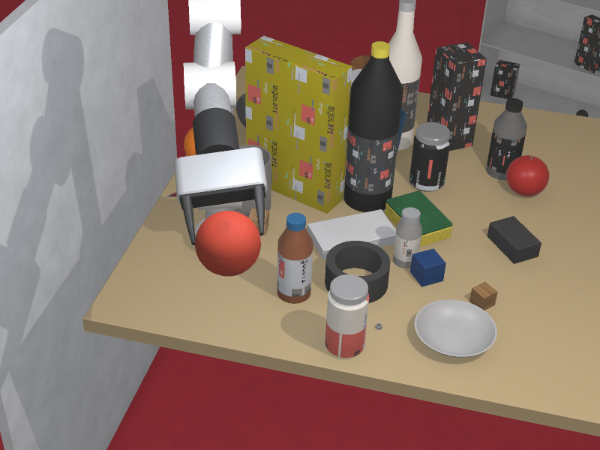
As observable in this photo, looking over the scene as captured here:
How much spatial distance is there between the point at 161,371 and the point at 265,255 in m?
0.909

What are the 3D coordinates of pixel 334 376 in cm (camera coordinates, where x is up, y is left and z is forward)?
(-22.6, -5.2, 145.0)

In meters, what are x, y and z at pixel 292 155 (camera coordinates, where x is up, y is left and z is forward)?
(0.123, 0.013, 1.717)

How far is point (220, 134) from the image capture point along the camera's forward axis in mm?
1277

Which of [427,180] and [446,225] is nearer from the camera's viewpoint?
[446,225]

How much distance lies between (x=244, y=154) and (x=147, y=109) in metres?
0.903

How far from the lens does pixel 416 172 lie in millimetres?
1786

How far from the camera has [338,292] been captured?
4.570ft

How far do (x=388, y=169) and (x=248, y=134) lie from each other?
26.3cm

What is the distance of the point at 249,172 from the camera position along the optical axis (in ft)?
4.116

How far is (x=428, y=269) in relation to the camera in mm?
1572

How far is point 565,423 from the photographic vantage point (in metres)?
1.389

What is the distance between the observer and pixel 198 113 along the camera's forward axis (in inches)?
51.56

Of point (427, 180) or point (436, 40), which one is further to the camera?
point (436, 40)

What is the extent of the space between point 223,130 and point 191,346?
0.380 meters

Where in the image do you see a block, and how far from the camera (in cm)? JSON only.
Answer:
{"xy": [514, 239], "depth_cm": 164.5}

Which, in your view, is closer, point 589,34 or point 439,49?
point 439,49

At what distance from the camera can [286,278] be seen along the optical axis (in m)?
1.524
